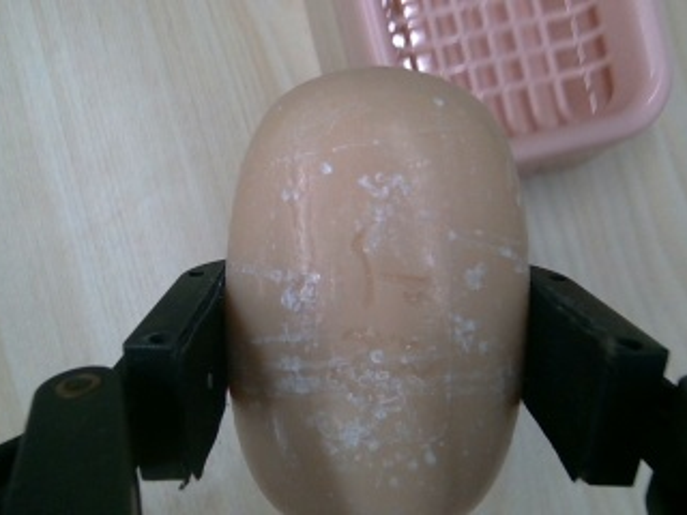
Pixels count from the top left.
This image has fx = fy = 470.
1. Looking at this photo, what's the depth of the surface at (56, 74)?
16.2 cm
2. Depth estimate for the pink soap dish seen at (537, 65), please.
15.3 cm
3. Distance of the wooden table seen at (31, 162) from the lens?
16.1 cm
